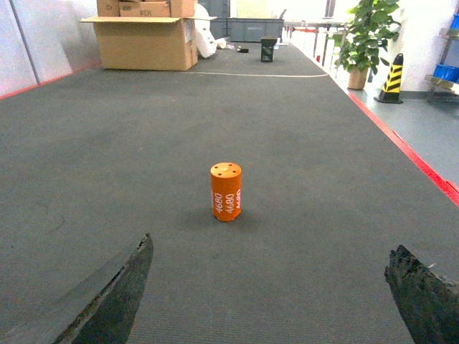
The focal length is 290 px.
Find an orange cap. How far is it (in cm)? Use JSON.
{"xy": [226, 190], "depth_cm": 40.2}
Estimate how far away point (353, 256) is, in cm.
37.1
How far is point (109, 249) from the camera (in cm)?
37.6
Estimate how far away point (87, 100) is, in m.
1.00
